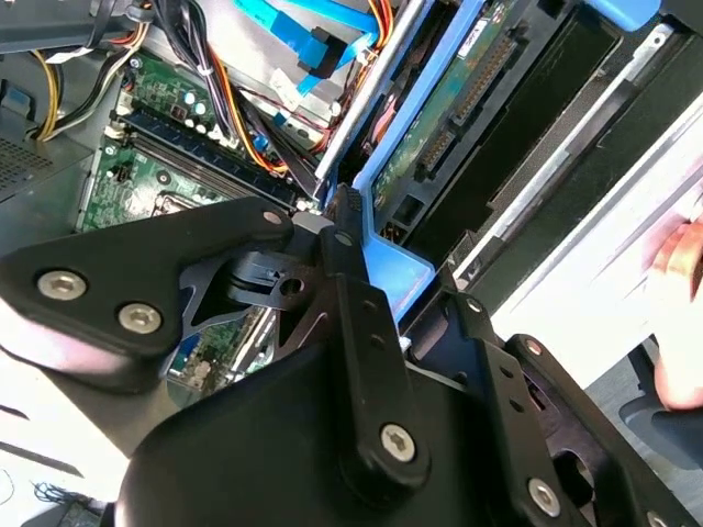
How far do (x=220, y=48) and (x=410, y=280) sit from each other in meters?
0.262

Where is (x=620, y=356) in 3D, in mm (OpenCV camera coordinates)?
(276, 98, 441)

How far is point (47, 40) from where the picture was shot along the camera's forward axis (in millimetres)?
209

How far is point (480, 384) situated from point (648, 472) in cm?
3.9

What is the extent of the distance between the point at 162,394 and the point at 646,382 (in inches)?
34.72

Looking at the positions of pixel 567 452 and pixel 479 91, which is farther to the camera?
pixel 479 91

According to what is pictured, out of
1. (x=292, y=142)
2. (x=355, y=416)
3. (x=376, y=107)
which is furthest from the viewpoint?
(x=292, y=142)

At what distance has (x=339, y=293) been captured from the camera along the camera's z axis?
0.090 metres

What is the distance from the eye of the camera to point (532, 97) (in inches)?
6.26

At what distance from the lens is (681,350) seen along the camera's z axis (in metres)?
0.408

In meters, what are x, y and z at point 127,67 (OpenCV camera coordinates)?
(-0.156, -0.136, 0.303)

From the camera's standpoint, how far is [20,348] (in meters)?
0.062

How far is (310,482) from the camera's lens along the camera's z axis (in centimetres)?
6.0

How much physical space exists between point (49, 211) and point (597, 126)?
359 mm

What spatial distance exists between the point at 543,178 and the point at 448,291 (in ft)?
0.266

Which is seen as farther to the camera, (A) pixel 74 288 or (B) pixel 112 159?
(B) pixel 112 159

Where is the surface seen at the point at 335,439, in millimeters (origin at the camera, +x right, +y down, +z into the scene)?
(-2, 28, 67)

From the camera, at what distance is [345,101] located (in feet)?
0.826

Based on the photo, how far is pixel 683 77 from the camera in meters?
0.151

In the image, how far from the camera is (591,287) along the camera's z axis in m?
0.401

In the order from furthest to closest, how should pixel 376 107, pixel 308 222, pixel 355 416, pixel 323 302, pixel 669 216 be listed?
pixel 669 216
pixel 376 107
pixel 308 222
pixel 323 302
pixel 355 416

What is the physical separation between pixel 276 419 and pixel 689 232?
1.324 ft

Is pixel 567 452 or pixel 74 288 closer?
pixel 74 288
